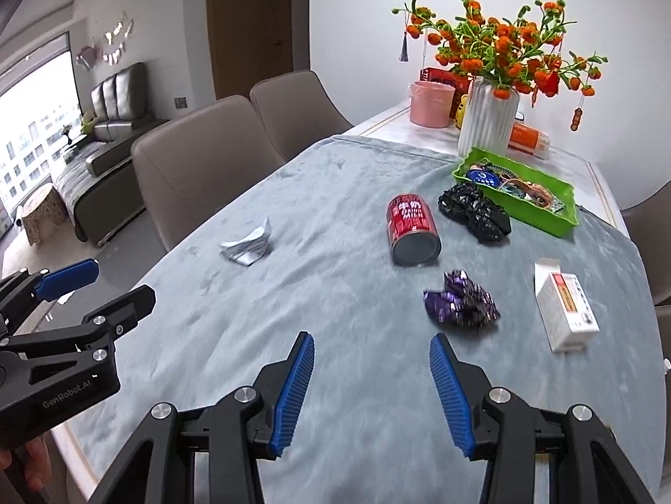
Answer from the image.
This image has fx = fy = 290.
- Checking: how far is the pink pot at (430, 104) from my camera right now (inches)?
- Approx. 28.8 in
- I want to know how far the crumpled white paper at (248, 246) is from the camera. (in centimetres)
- Approx. 36.4 cm
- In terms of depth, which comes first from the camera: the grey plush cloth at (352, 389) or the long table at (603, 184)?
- The grey plush cloth
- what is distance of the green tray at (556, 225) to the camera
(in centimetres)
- Approx. 42.4 cm
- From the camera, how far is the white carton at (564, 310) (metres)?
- Approx. 0.274 m
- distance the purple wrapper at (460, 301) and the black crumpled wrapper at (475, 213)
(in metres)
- Approx. 0.161 m
